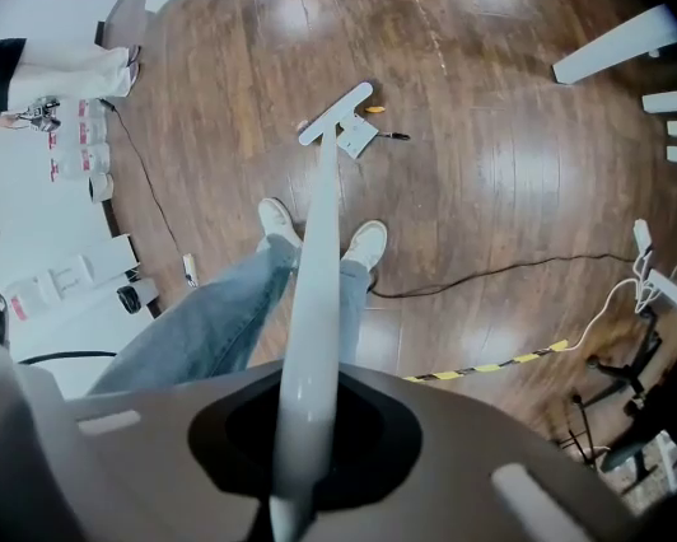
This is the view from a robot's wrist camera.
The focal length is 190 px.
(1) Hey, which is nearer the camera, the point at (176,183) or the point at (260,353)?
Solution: the point at (176,183)
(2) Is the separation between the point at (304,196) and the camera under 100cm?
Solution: yes
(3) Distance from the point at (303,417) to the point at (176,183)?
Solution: about 112.5cm
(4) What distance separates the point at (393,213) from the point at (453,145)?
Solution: about 25.0cm
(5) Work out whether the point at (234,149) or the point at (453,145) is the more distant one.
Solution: the point at (234,149)
